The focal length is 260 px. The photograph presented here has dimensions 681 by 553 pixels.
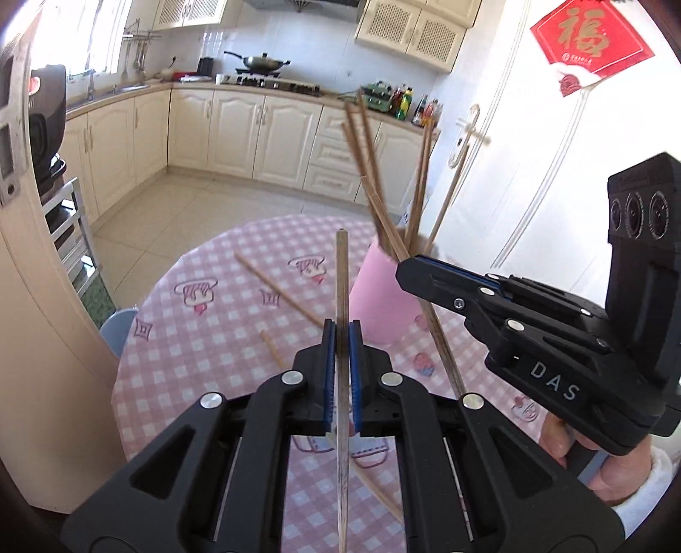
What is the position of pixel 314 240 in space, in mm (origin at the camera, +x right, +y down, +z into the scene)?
(-43, -34, 400)

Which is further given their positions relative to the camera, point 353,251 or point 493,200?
point 493,200

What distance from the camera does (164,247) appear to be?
46.98 inches

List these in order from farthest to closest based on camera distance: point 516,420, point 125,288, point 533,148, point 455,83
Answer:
point 455,83 > point 125,288 > point 533,148 > point 516,420

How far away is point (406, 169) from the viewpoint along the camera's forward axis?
1.772 metres

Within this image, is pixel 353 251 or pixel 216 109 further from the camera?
pixel 216 109

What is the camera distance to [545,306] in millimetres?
108

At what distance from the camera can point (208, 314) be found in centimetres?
25.1

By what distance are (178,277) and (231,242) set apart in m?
0.097

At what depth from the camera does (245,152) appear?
1.725 m

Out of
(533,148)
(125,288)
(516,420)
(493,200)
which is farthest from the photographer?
(125,288)

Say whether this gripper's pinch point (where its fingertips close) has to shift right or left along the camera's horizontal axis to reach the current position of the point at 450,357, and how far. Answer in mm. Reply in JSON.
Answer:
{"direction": "right", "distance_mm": 63}

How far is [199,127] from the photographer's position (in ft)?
5.130

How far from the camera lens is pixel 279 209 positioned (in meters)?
1.758

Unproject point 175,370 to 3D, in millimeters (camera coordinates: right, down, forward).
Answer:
(-155, 100, 192)

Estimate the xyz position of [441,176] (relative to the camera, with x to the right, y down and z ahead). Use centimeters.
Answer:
(35.8, -31.3, 87.5)

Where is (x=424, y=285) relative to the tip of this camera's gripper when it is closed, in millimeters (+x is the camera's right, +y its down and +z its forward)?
(40, -23, -5)

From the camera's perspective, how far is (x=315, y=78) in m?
1.783

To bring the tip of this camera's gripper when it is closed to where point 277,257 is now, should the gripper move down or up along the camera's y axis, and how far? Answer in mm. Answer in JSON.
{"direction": "up", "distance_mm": 41}

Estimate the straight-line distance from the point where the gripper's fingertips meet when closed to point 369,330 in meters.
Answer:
0.157

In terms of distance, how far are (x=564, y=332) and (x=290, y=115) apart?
1847 mm

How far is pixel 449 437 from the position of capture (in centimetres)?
6.1

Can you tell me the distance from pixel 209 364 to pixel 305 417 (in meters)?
0.191

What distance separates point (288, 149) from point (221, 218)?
676mm

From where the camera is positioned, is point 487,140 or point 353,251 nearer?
point 353,251

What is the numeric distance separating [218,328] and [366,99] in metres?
1.824

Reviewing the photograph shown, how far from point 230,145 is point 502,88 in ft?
5.786
